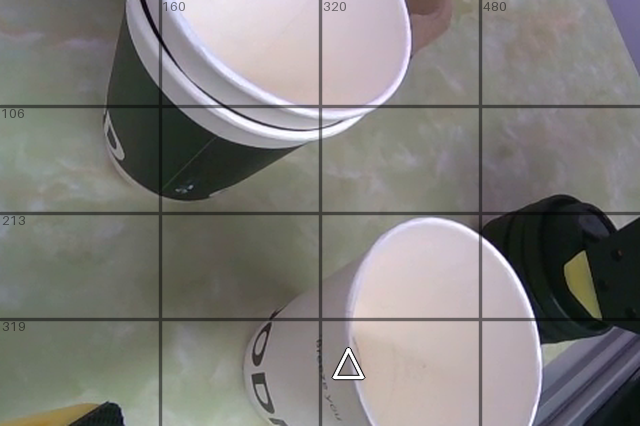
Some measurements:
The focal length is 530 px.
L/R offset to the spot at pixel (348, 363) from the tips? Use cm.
Left by 1.0 cm.
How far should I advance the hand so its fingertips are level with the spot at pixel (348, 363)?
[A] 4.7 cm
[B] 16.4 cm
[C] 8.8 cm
[A]
